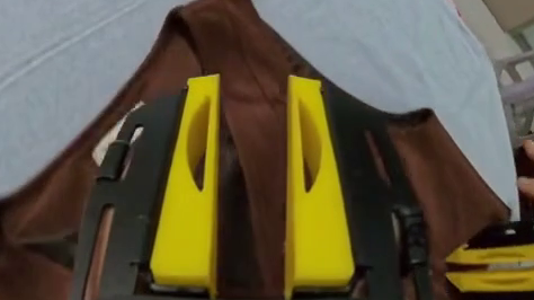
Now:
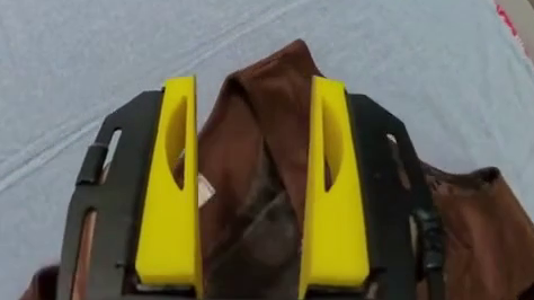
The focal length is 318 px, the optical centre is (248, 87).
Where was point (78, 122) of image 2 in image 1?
[28, 56]
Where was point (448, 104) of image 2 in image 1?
[380, 50]
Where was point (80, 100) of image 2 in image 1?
[32, 36]
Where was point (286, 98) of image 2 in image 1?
[225, 31]
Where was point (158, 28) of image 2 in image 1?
out of view
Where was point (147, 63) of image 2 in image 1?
[95, 3]
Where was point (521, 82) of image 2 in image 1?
[453, 39]
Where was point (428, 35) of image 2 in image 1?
out of view
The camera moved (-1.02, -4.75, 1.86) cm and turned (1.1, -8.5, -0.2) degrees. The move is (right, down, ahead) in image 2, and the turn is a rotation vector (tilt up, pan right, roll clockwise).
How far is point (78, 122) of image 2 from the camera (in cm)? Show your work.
Same point in image 1: (28, 56)
Lens distortion: too large to triangulate
Depth ≈ 22.2 cm
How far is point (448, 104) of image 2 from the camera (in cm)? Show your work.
Same point in image 1: (380, 50)
Lens distortion: too large to triangulate
Depth ≈ 26.5 cm
